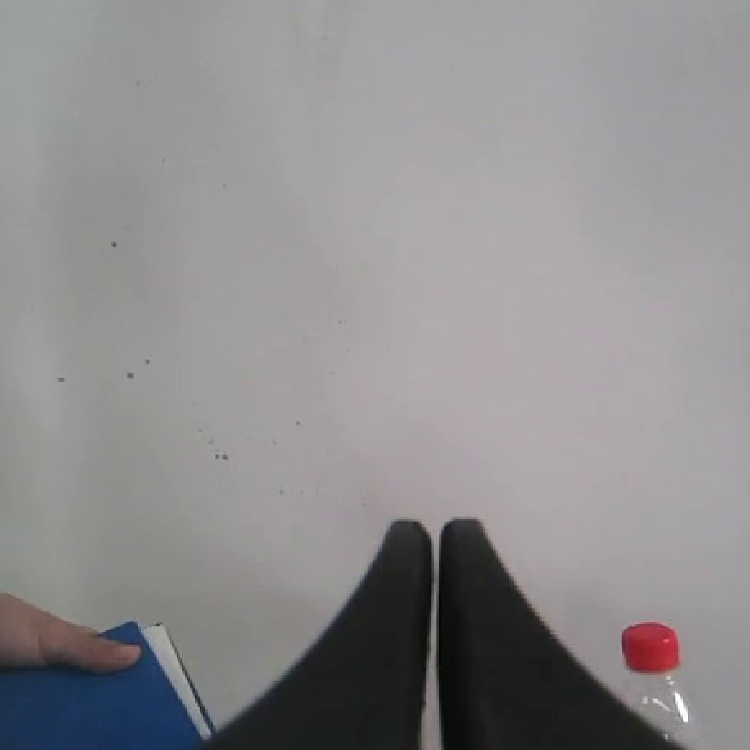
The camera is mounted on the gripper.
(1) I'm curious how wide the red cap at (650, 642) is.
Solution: 3.2 centimeters.
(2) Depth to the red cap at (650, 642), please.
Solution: 47.8 centimeters.
